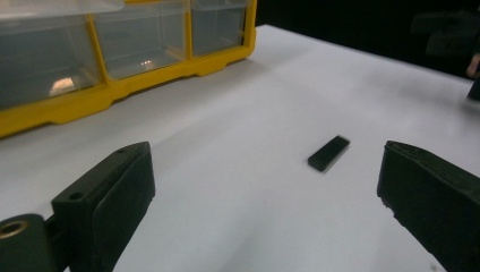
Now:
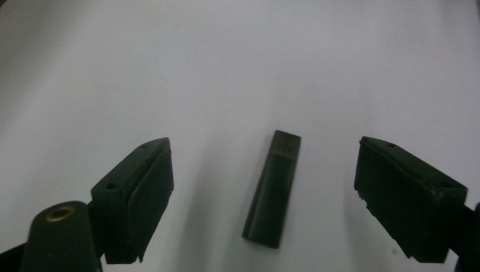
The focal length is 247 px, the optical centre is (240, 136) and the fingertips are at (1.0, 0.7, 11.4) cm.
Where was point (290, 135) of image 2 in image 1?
[342, 139]
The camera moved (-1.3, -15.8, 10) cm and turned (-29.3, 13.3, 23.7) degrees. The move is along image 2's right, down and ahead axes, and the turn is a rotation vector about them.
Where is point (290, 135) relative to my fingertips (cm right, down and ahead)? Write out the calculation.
In image 1: (342, 139)
Lens distortion: small
Without the rotation = (342, 139) rotated by (29.3, -13.3, -23.7) degrees = (256, -27)
Shift in y = -27 - 135 = -162 px
Pixels from centre = -27 - 136 = -163 px
Depth = (focal length * move down - pixels from centre * move ahead) / shift = (247 * (-15.8) - (-163) * 10) / (-162) = (-3902.6 - (-1630)) / (-162) = -2272.6 / (-162) = 14.0 cm
Right of the camera = (x - centre x) * depth / focal length = (290 - 240) * 14.0 / 247 = 2.8 cm
Down from the camera = (y - centre y) * depth / focal length = (135 - 136) * 14.0 / 247 = -0.1 cm
From the fingertips = (right, down, depth) - fingertips = (2.8, -0.1, 14.0) - (1.0, 0.7, 11.4) = (1.8, -0.8, 2.6) cm
Is that point where the fingertips would close? no
